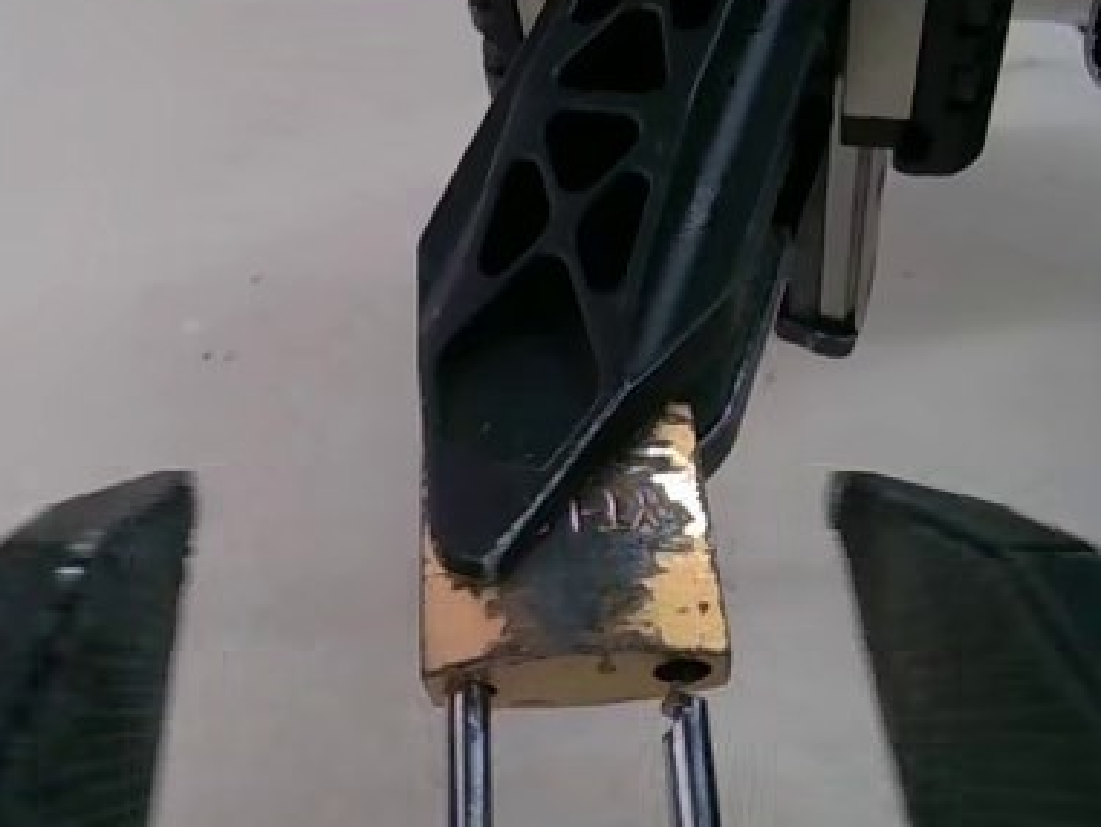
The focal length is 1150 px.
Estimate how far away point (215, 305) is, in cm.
28.6
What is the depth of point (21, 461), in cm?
25.4
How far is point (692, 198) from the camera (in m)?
0.10
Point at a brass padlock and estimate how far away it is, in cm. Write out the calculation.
Location: (582, 591)
Endpoints: (448, 740), (706, 705)
Size in pixels = sqrt((706 - 448)^2 + (740 - 705)^2) = 260 px
True size: about 2.2 cm
Distance from the camera = focal length * true size / size in pixels = 1150 * 2.2 / 260 = 9.7 cm
